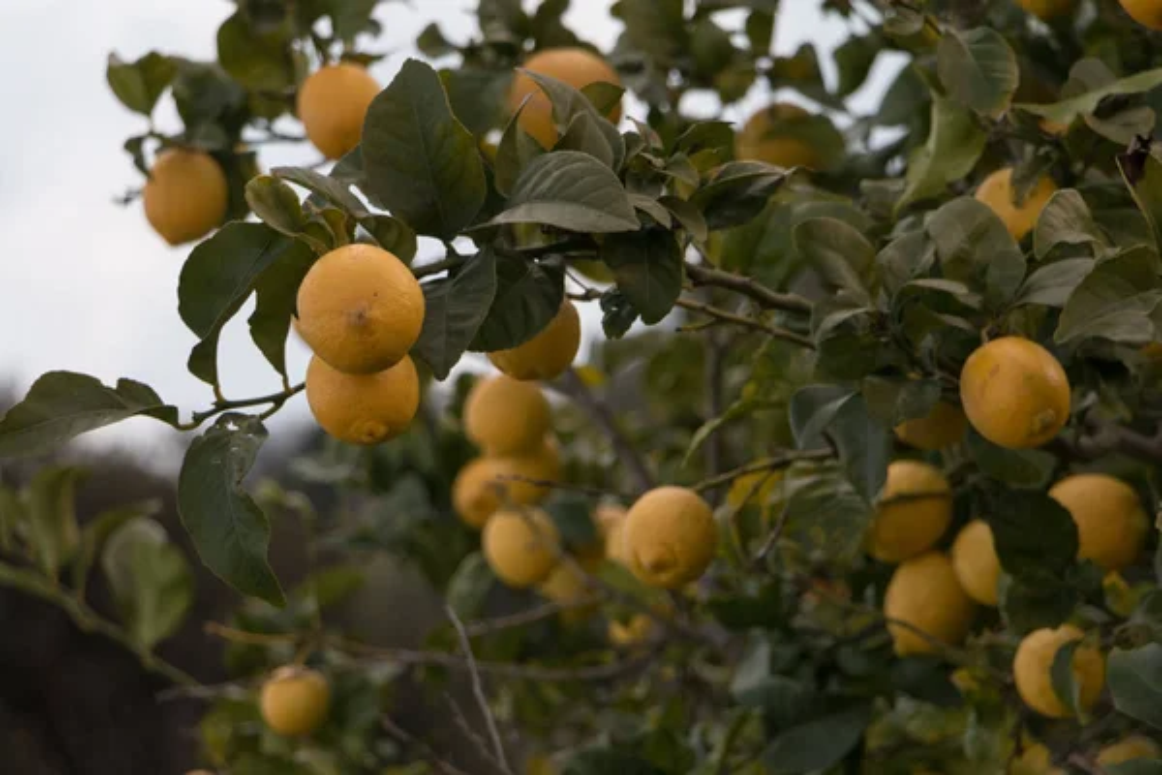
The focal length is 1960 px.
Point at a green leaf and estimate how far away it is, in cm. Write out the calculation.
Position in the image: (229, 506)
Edge pixels: (214, 425), (244, 593)
Size in the image = sqrt((244 - 214)**2 + (593 - 425)**2) = 171 px
True size ~ 8.7 cm
Distance from the camera = focal length * true size / size in the image = 1960 * 8.7 / 171 = 99.7 cm
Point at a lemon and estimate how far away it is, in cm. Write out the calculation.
Position in the image: (911, 512)
Edge pixels: (887, 560), (932, 465)
Size in the image = sqrt((932 - 887)**2 + (560 - 465)**2) = 105 px
True size ~ 7.1 cm
Distance from the camera = focal length * true size / size in the image = 1960 * 7.1 / 105 = 132.5 cm
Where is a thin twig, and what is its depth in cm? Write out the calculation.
Position in the image: (746, 322)
Edge pixels: (678, 301), (814, 345)
Size in the image = sqrt((814 - 678)**2 + (345 - 301)**2) = 143 px
True size ~ 8.5 cm
Distance from the camera = focal length * true size / size in the image = 1960 * 8.5 / 143 = 116.5 cm
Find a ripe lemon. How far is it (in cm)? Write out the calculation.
Position in the image: (361, 309)
Edge pixels: (330, 252), (392, 365)
Size in the image = sqrt((392 - 330)**2 + (365 - 252)**2) = 129 px
True size ~ 6.1 cm
Distance from the camera = focal length * true size / size in the image = 1960 * 6.1 / 129 = 92.7 cm
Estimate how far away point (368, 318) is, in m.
0.925
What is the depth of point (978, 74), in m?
1.206
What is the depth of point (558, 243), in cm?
105.5
